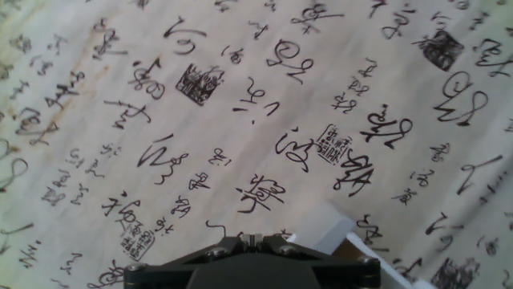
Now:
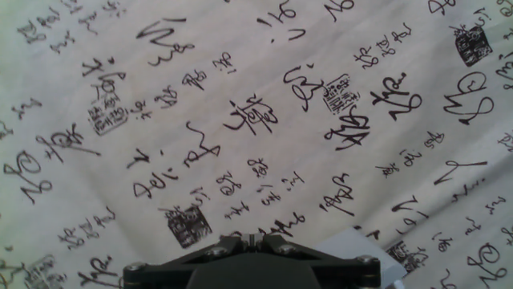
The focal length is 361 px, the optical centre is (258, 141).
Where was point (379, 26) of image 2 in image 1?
[344, 70]
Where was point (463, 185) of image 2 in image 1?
[486, 185]
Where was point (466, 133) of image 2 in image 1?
[469, 134]
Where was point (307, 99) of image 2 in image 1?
[304, 160]
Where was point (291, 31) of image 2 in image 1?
[266, 107]
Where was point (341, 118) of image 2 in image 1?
[342, 165]
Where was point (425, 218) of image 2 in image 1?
[460, 229]
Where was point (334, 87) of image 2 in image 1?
[325, 140]
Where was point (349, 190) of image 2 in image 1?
[375, 229]
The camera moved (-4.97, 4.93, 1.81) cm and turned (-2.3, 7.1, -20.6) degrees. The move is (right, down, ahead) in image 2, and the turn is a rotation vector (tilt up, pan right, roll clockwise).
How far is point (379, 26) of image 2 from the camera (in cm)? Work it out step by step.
Match in image 1: (344, 70)
Lens distortion: small
With the camera's turn undone = (344, 70) rotated by (2.3, -7.1, 20.6) degrees = (321, 84)
Parallax in x = 321 - 379 = -58 px
Pixels from centre = 321 - 258 = 63 px
Depth = (focal length * move right - pixels from centre * move ahead) / parallax = (361 * (-4.97) - 63 * 1.81) / (-58) = (-1794.17 - 114.03) / (-58) = -1908.2 / (-58) = 32.9 cm
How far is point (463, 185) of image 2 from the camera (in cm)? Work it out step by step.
Match in image 1: (486, 185)
Lens distortion: small
With the camera's turn undone = (486, 185) rotated by (2.3, -7.1, 20.6) degrees = (402, 233)
Parallax in x = 402 - 463 = -61 px
Pixels from centre = 402 - 258 = 144 px
Depth = (focal length * move right - pixels from centre * move ahead) / parallax = (361 * (-4.97) - 144 * 1.81) / (-61) = (-1794.17 - 260.64) / (-61) = -2054.81 / (-61) = 33.7 cm
